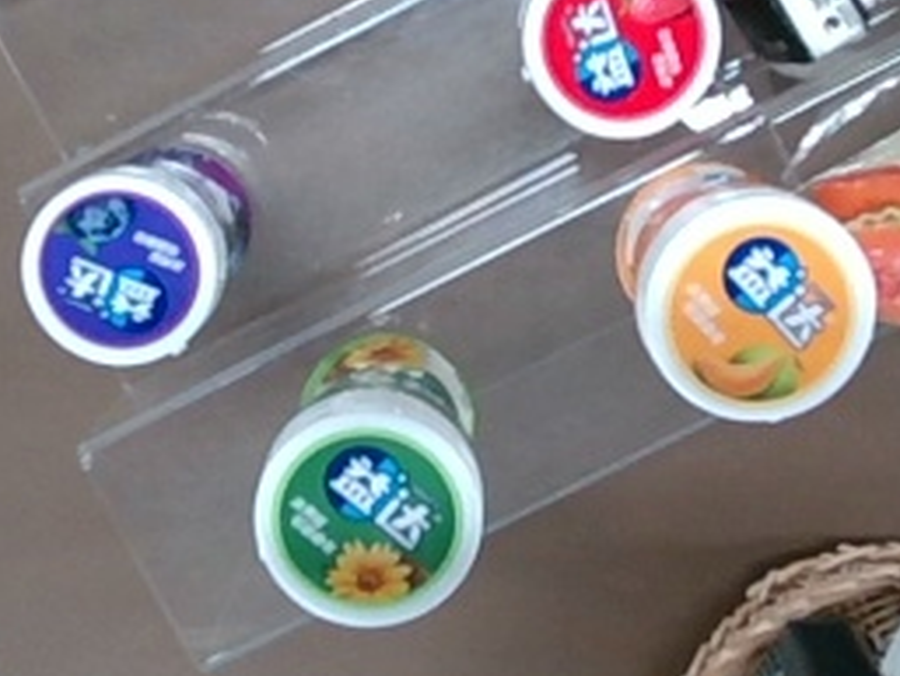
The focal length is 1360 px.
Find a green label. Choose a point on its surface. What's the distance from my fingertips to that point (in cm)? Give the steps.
Where the fingertips would meet: at (399, 634), depth ≈ 15.5 cm
Green label: at (372, 520), depth ≈ 32.2 cm
Forward = object depth - fingertip depth = 32.2 - 15.5 = 16.7 cm
Right of the fingertips ≈ -1.7 cm
Down from the fingertips ≈ 3.0 cm
Distance = sqrt(forward^2 + right^2 + down^2) = sqrt(16.7^2 + (-1.7)^2 + 3.0^2) = 17.1 cm
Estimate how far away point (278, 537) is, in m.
0.322
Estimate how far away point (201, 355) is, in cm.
55.2
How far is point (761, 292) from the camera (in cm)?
31.5
